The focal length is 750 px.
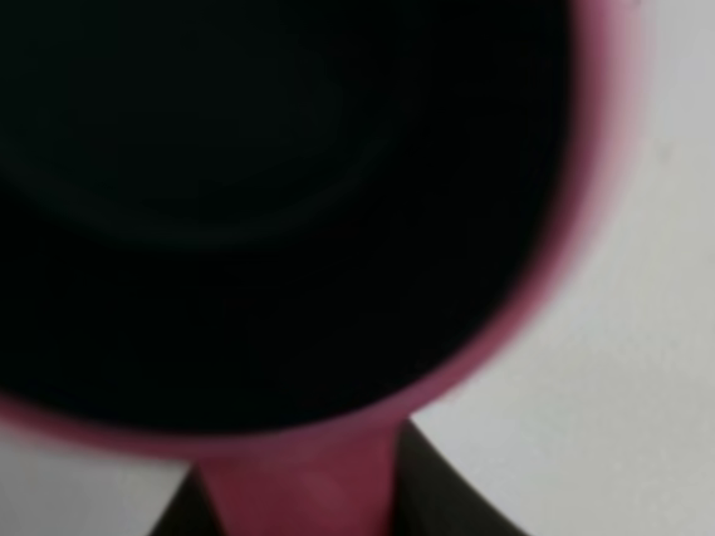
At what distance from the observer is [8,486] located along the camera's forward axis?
0.13 metres

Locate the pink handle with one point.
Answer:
(308, 505)

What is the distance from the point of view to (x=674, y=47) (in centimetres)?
10.9

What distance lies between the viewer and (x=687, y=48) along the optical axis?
0.358ft

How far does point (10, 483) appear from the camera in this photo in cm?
12.7
